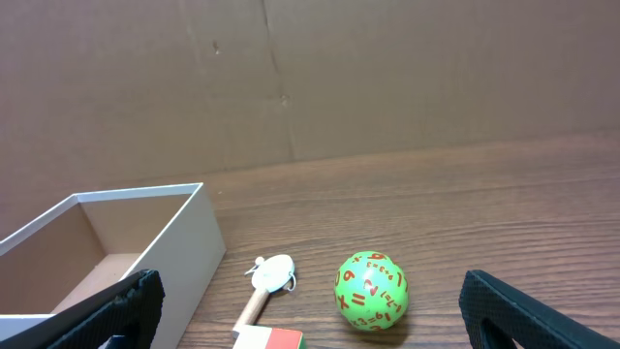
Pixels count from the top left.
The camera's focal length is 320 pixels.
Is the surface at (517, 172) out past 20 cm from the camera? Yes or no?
Yes.
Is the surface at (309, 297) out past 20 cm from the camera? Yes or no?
Yes.
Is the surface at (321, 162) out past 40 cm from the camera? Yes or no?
Yes.
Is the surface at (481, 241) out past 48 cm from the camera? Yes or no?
No.
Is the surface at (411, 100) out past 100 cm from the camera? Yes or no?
No.
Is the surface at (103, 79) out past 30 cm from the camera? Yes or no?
Yes.
